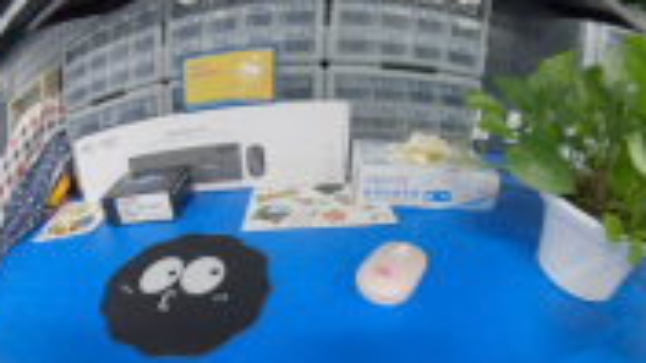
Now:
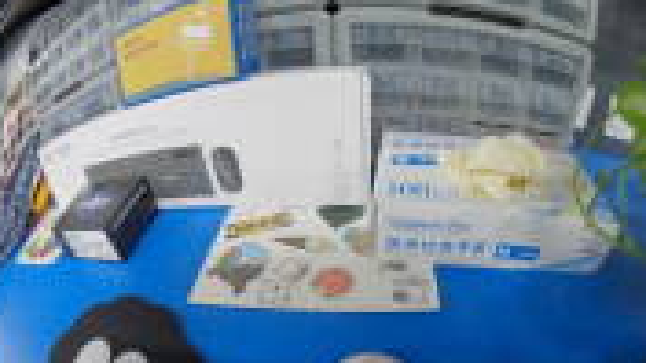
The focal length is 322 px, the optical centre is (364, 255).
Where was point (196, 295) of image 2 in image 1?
[246, 227]
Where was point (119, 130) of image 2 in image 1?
[173, 128]
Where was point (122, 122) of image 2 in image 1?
[177, 123]
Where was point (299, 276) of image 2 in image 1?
[313, 214]
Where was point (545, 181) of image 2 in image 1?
[449, 158]
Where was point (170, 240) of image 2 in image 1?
[212, 206]
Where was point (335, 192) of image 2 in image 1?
[326, 174]
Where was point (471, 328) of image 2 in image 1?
[416, 230]
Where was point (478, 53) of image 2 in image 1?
[408, 91]
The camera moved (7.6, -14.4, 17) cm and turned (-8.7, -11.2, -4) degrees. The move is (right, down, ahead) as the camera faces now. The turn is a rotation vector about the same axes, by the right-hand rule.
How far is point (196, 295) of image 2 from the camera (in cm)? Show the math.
In image 1: (246, 227)
Lens distortion: too large to triangulate
Depth ≈ 25.3 cm
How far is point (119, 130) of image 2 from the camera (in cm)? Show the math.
In image 1: (173, 128)
Lens distortion: too large to triangulate
Depth ≈ 26.5 cm
